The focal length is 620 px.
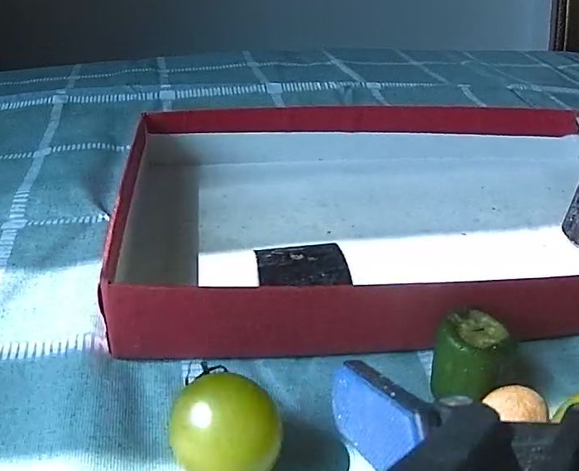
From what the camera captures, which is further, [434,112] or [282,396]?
[434,112]

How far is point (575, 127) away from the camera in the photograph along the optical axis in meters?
0.408

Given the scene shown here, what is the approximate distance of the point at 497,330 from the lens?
8.33 inches

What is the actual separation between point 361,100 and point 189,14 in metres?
0.766

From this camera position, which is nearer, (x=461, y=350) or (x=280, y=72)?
(x=461, y=350)

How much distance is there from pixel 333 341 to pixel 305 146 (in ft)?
0.599

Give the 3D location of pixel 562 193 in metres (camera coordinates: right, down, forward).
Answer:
(0.177, -0.025, 0.367)

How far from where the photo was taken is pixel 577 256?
30.5 centimetres

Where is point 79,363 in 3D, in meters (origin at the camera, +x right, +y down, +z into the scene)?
(-0.077, 0.048, 0.217)

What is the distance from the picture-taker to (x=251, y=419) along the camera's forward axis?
0.165 meters

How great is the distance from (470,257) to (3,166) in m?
0.292

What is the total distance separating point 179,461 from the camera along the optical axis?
167 millimetres

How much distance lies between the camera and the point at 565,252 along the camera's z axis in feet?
1.009

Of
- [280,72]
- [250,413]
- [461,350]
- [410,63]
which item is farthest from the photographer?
[410,63]

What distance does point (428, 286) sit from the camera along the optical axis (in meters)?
0.218

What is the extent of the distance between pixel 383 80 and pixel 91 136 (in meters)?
0.288

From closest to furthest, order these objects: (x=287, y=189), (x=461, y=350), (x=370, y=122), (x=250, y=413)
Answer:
1. (x=250, y=413)
2. (x=461, y=350)
3. (x=287, y=189)
4. (x=370, y=122)

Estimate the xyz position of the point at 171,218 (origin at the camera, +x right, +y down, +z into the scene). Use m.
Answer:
(-0.061, -0.009, 0.318)

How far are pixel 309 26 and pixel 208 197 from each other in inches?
35.88

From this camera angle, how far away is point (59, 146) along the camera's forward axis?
15.95 inches

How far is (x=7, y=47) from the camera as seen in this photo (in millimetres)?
1183

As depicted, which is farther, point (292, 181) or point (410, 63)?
point (410, 63)

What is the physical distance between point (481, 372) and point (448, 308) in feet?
0.105
